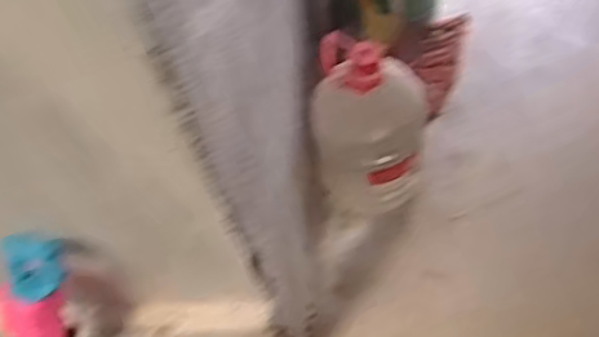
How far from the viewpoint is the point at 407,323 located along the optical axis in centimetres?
145.3

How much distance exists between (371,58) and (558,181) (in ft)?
1.89

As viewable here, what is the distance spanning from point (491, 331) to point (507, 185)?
375 millimetres

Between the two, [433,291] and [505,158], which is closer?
[433,291]

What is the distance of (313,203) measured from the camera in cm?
166.6

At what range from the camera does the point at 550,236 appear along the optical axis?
1.58 metres

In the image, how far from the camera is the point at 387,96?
54.80 inches

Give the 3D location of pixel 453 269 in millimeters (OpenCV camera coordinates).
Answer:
(322, 210, 1518)

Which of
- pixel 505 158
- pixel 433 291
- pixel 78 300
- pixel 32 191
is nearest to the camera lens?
pixel 32 191

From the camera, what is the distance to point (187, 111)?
0.84 m

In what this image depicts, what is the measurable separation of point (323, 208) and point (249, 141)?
0.55 meters

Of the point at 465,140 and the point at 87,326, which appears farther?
the point at 465,140

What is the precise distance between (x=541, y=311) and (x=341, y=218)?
0.49 m

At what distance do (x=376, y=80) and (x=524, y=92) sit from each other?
57.4cm

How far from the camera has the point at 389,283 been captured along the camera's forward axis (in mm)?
1541

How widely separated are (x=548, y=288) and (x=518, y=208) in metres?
0.20

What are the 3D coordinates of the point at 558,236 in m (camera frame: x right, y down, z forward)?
(0.570, 0.150, 1.585)

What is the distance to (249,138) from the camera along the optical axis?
3.809 feet

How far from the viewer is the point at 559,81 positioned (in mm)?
1776

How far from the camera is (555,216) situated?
1611mm

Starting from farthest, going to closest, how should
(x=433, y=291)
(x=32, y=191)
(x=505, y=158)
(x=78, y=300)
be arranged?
(x=505, y=158), (x=433, y=291), (x=78, y=300), (x=32, y=191)

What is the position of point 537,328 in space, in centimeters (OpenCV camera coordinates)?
(47.9, 32.2, 144.6)
